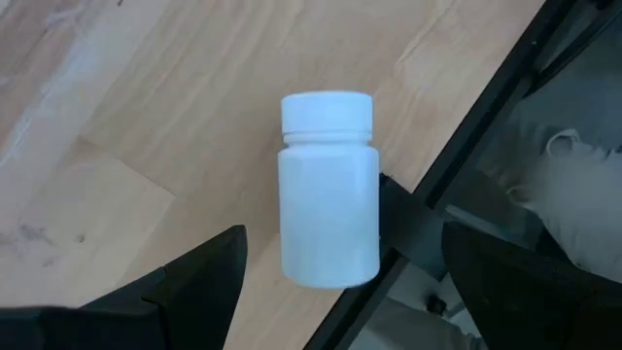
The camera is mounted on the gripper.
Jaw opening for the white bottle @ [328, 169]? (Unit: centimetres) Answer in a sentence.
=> The width of the white bottle @ [328, 169] is 3.7 centimetres.
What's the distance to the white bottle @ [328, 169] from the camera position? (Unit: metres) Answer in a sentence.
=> The z-distance from the camera to the white bottle @ [328, 169] is 0.110 metres.
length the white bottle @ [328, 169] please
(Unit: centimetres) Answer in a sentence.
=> In the real world, the longest dimension of the white bottle @ [328, 169] is about 6.9 centimetres.
